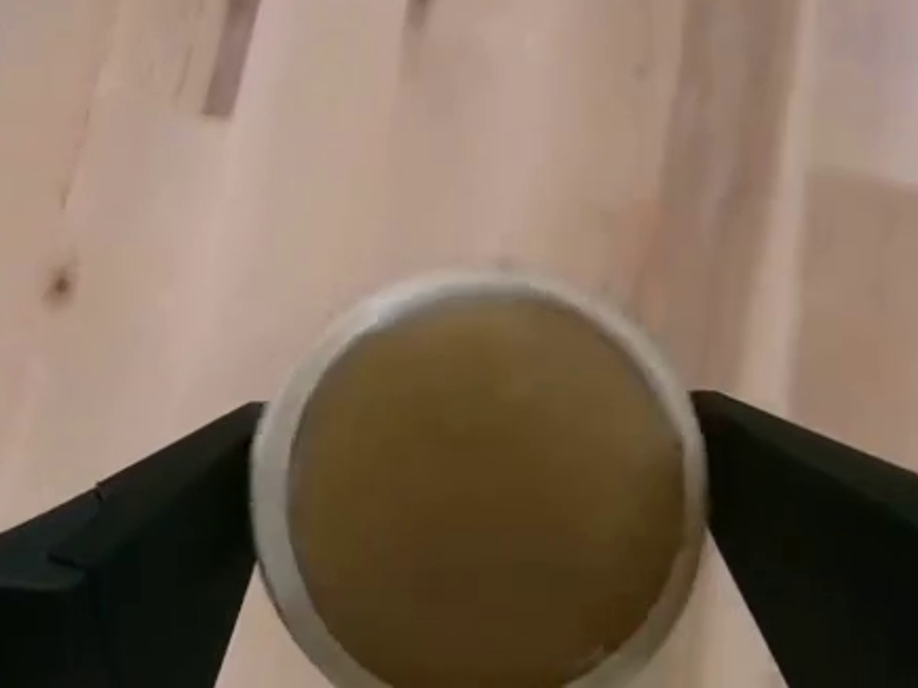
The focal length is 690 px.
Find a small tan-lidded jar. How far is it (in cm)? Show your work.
Position in the image: (480, 467)
Opposite edges: (252, 481), (703, 481)
Size in the image = 703 - 252 = 451 px
Physical size: about 6.0 cm
Distance = focal length * physical size / size in the image = 690 * 6.0 / 451 = 9.2 cm
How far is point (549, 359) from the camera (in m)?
0.093
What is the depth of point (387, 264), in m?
0.207
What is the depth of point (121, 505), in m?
0.070
